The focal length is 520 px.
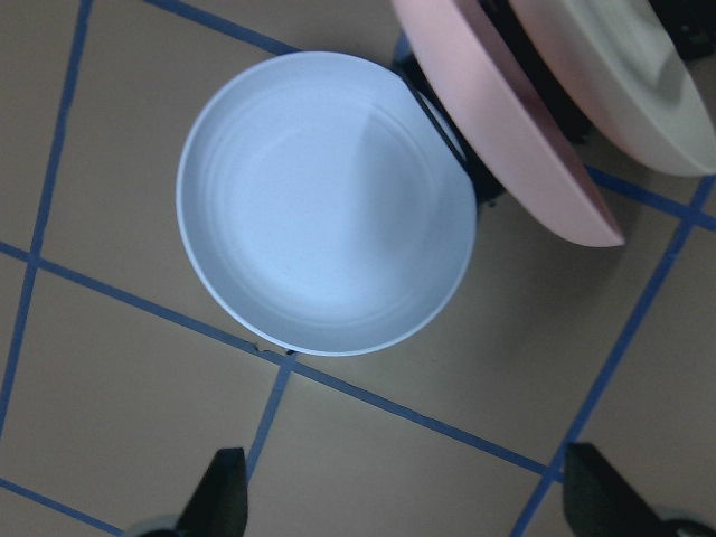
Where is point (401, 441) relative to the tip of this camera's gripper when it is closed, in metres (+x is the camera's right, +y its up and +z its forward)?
(0.022, -0.090, 0.289)

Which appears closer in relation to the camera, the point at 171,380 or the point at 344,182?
the point at 344,182

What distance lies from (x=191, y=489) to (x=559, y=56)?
46.2cm

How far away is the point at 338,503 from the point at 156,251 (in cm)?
27.5

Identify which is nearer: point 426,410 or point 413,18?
point 413,18

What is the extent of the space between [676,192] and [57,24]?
0.481 m

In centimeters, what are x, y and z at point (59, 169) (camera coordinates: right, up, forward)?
(-24.5, 8.2, 42.1)

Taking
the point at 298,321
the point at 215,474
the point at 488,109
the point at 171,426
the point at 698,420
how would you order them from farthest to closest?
the point at 171,426, the point at 698,420, the point at 298,321, the point at 488,109, the point at 215,474

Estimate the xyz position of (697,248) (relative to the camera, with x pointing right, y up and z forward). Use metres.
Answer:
(0.252, 0.016, 0.387)

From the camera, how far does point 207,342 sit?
0.444 meters

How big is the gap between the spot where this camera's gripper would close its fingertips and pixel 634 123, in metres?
0.166

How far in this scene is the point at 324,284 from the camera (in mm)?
402

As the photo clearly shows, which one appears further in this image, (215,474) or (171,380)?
(171,380)

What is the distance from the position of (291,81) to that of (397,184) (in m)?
0.104

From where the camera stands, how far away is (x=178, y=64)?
0.393 m

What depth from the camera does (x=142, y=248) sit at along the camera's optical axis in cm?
43.0

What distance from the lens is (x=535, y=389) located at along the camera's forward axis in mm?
426

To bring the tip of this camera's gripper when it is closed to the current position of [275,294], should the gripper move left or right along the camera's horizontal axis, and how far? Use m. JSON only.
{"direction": "left", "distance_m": 0.078}

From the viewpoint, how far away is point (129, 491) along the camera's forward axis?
48.8cm

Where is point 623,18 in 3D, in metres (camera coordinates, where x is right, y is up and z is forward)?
(0.168, 0.162, 0.331)

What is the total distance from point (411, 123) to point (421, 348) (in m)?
0.179

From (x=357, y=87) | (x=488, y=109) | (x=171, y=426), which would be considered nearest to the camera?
(x=488, y=109)

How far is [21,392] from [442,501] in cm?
39.4

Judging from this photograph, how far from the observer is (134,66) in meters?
0.396

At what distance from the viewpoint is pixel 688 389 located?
413 millimetres

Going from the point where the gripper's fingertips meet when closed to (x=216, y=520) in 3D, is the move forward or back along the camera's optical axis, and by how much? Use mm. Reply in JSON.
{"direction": "back", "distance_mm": 43}

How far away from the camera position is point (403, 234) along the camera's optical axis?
1.282ft
